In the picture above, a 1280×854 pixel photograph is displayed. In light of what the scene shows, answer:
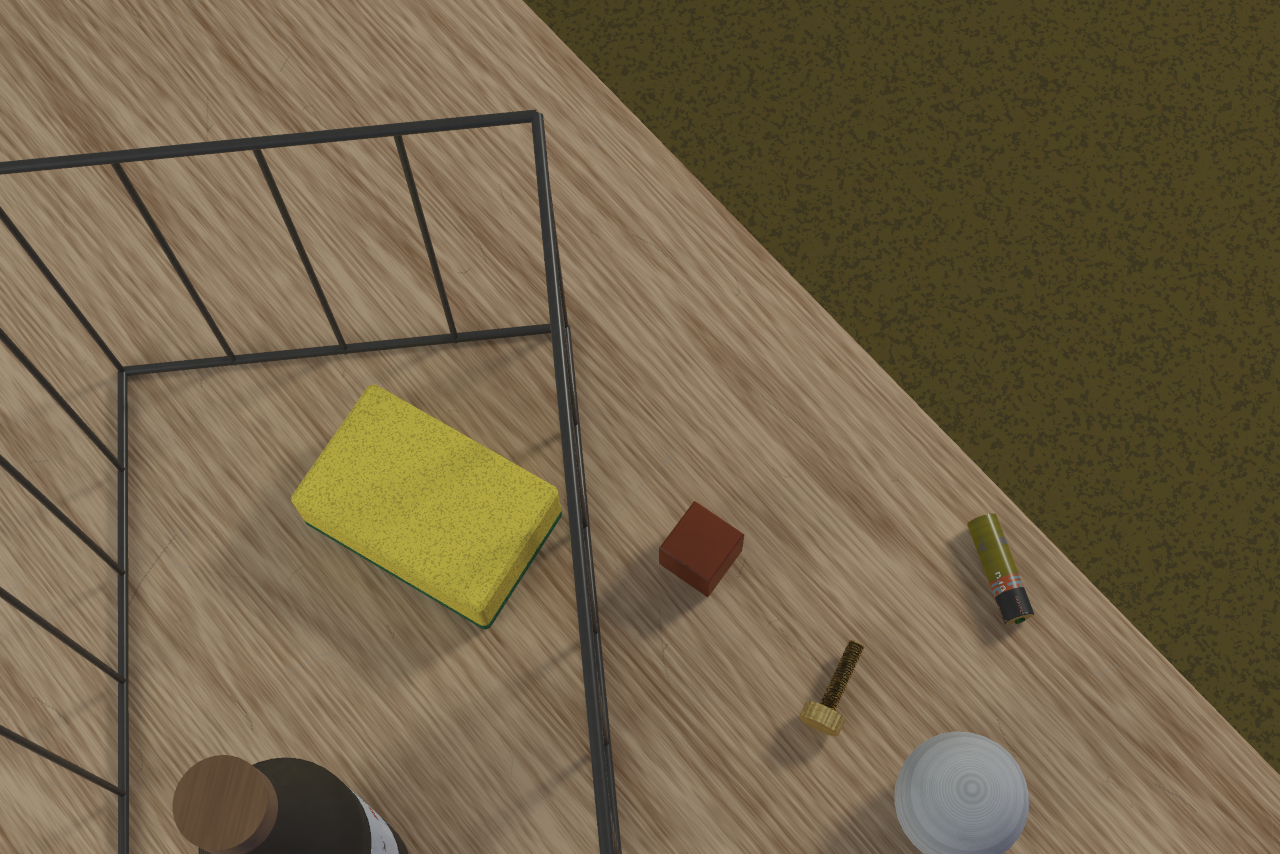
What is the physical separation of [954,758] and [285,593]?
1.030ft

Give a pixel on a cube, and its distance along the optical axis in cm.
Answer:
(701, 548), 79.8 cm

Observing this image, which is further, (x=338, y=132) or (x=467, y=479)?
(x=467, y=479)

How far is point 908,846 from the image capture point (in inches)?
30.64

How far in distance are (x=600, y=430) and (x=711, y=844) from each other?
0.20 metres

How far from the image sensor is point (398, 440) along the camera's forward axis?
0.81 meters

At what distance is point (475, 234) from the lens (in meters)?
0.89

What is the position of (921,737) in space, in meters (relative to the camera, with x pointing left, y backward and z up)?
(-0.127, -0.795, -0.140)

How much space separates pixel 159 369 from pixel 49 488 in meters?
0.08

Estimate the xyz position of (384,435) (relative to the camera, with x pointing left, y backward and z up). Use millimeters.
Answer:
(117, -810, -4)

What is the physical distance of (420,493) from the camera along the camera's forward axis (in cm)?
80.0

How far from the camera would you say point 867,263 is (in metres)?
1.90

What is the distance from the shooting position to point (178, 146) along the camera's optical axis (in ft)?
2.19

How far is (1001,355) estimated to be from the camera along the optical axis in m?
1.86

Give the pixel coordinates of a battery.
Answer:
[1000,569]

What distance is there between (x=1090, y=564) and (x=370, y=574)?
112.3 centimetres

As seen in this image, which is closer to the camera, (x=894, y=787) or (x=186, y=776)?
(x=186, y=776)

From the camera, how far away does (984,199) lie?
6.321 feet

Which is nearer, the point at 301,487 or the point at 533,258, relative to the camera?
the point at 301,487
